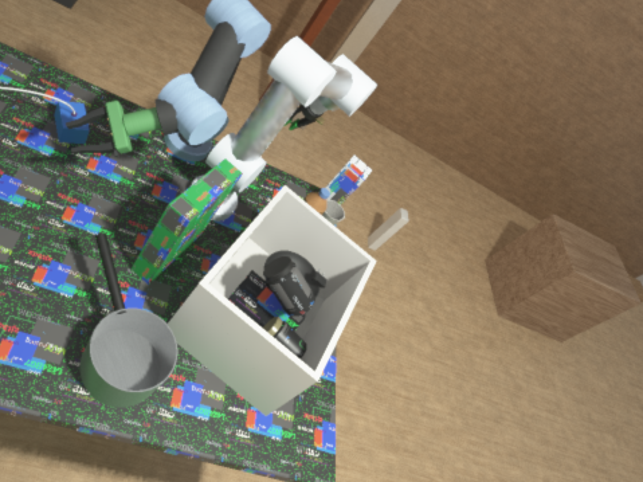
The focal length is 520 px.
Do you think the pot at (126, 348) or the box at (348, 180) is closer to the camera? the pot
What's the distance between the jar at (289, 286) and the pot at (126, 348)? Round it. ~37 cm
If I'm looking through this camera, how far away is the jar at (289, 286)? Round it. ~116 cm
Compare the depth of the point at (176, 257) and the point at (121, 454). Which is farther? the point at (121, 454)
Estimate depth: the point at (230, 351). Round it. ~110 cm
what depth is the point at (193, 132) at
Round it. ~107 cm
